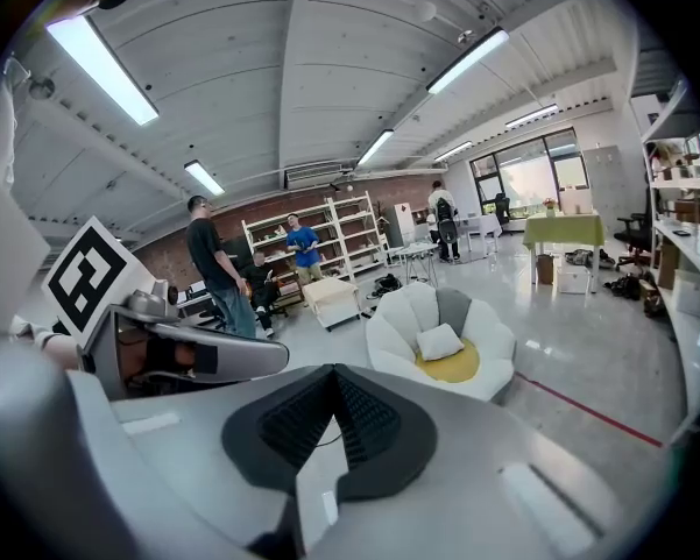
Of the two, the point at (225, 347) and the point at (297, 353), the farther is the point at (297, 353).
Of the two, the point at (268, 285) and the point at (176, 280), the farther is the point at (176, 280).
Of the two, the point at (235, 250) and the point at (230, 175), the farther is the point at (235, 250).
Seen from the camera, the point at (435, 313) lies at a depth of 1.06 meters.
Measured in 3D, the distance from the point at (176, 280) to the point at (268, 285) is 3.12 meters.
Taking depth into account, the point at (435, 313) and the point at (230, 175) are 3.88 meters apart.
